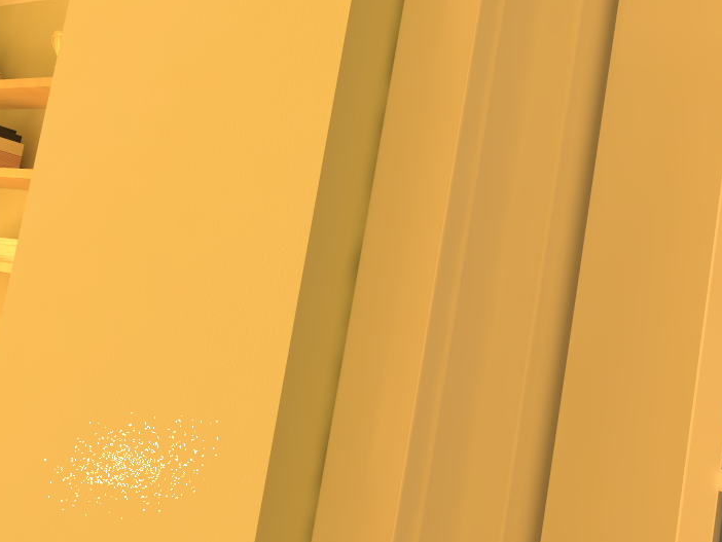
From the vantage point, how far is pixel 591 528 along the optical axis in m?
0.68

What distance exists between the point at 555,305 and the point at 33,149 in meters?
4.06

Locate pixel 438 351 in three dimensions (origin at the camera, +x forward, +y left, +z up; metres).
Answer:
(0.65, -0.06, -0.06)

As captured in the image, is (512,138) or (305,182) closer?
(305,182)

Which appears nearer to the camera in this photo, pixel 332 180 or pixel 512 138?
pixel 332 180

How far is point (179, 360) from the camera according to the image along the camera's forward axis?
0.69 m

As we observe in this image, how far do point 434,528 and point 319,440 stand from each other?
103 mm

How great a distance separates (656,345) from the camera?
0.67 m

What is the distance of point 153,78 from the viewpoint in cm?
76

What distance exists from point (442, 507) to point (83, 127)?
1.47 feet

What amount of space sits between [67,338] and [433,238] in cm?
33

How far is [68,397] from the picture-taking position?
0.76 m

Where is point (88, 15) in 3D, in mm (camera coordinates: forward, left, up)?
(828, 249, 233)

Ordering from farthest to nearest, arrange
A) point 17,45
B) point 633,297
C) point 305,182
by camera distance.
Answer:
point 17,45, point 633,297, point 305,182

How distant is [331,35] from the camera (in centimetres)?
65

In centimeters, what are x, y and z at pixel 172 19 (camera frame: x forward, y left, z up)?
(76, 16, 21)

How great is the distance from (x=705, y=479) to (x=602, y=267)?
17 cm

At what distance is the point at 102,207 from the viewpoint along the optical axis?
30.3 inches

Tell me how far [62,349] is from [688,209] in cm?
51

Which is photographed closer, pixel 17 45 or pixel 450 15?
pixel 450 15

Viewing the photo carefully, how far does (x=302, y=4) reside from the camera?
2.20ft

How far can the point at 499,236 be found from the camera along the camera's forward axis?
70 centimetres

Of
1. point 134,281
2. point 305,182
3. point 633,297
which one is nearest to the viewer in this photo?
point 305,182
